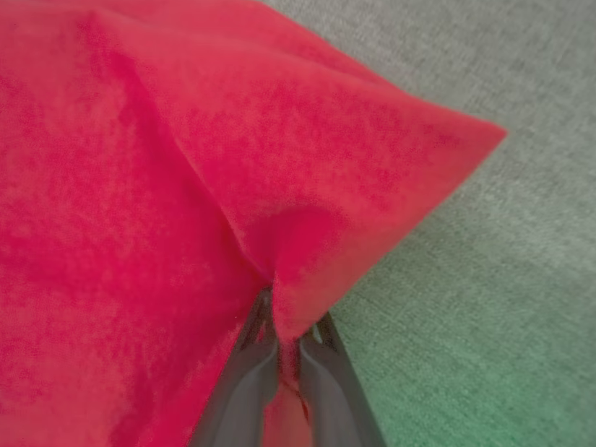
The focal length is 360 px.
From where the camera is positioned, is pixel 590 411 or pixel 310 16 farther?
pixel 310 16

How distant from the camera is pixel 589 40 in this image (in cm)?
9.0

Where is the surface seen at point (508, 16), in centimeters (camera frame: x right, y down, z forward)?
(5.4, -5.4, 9.4)

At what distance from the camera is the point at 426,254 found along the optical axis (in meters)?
0.09

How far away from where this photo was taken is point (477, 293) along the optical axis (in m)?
0.09

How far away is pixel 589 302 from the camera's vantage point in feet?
0.28

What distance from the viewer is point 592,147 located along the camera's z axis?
0.287 feet

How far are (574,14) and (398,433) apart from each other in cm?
11.6

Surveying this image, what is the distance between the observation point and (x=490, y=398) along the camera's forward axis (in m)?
0.09

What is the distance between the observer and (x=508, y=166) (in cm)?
9.0

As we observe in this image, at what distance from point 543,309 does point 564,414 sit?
0.03 metres

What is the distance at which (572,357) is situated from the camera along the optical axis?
8.4 centimetres

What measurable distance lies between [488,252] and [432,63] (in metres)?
0.05

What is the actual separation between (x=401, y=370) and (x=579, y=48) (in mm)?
93

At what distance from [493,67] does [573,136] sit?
0.03 metres

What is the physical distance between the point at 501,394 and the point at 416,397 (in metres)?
0.02

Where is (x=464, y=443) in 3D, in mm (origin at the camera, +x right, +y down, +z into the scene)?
(41, 54, 87)

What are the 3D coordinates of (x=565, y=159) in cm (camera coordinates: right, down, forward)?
(6.5, -1.6, 8.8)

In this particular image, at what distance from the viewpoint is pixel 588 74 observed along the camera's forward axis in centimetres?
8.9
